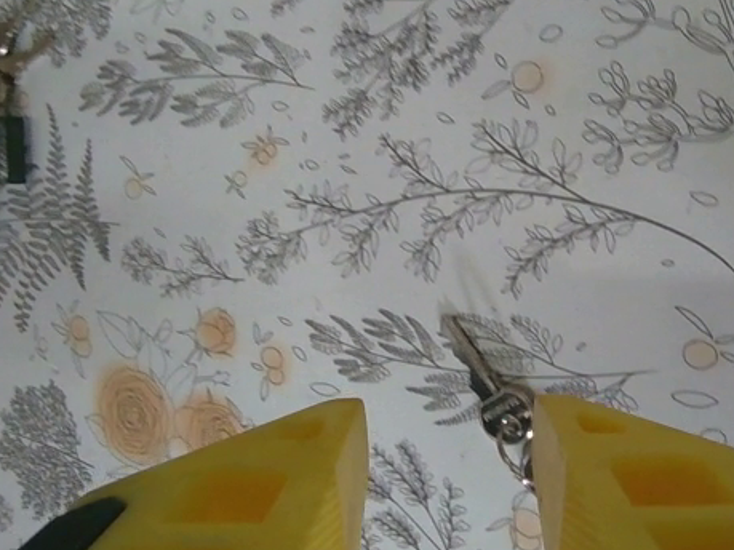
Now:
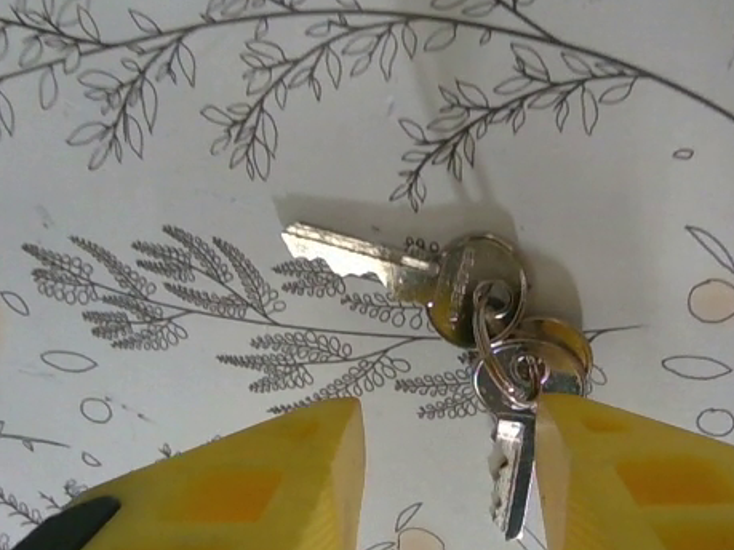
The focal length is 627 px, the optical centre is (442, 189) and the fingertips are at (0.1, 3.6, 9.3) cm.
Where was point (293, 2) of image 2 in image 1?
[447, 186]
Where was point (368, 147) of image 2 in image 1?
[488, 263]
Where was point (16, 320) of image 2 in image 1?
[299, 364]
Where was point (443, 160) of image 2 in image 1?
[530, 269]
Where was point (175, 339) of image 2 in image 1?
[383, 376]
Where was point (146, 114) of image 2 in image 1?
[372, 247]
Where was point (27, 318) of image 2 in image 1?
[305, 363]
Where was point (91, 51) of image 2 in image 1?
[346, 215]
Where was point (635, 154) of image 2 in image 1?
[639, 263]
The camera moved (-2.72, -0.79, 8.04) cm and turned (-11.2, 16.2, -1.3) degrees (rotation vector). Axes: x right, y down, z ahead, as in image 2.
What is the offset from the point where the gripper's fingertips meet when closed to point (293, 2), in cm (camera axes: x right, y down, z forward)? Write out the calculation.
Match in image 1: (447, 186)
Lens distortion: small
Corrected for the turn = (447, 186) rotated by (11.2, -16.2, 1.3) degrees = (264, 56)
Shift in y = 56 − 2 = 54 px
Pixels from centre = 56 − 189 = -133 px
Depth = (focal length × move down − pixels from centre × move ahead) / shift = (627 × (-0.79) − (-133) × 8.04) / 54 = (-495.33 − (-1069.32)) / 54 = 573.99 / 54 = 10.6 cm
Right of the camera = (x − centre x) × depth / focal length = (293 − 442) × 10.6 / 627 = -2.5 cm
Down from the camera = (y − centre y) × depth / focal length = (2 − 189) × 10.6 / 627 = -3.2 cm
From the fingertips = (right, down, depth) − fingertips = (-2.5, -3.2, 10.6) − (0.1, 3.6, 9.3) = (-2.6, -6.8, 1.3) cm
If I closed now, would that point be between the fingertips? no
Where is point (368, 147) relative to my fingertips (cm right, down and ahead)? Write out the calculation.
Match in image 1: (488, 263)
Lens distortion: small
Corrected for the turn = (488, 263) rotated by (11.2, -16.2, 1.3) degrees = (308, 138)
Shift in x = 308 − 368 = -60 px
Pixels from centre = 308 − 442 = -134 px
Depth = (focal length × move right − pixels from centre × move ahead) / shift = (627 × (-2.72) − (-134) × 8.04) / (-60) = (-1705.44 − (-1077.36)) / (-60) = -628.08 / (-60) = 10.5 cm
Right of the camera = (x − centre x) × depth / focal length = (368 − 442) × 10.5 / 627 = -1.2 cm
Down from the camera = (y − centre y) × depth / focal length = (147 − 189) × 10.5 / 627 = -0.7 cm
From the fingertips = (right, down, depth) − fingertips = (-1.2, -0.7, 10.5) − (0.1, 3.6, 9.3) = (-1.3, -4.3, 1.2) cm
If I closed now, would that point be between the fingertips? no
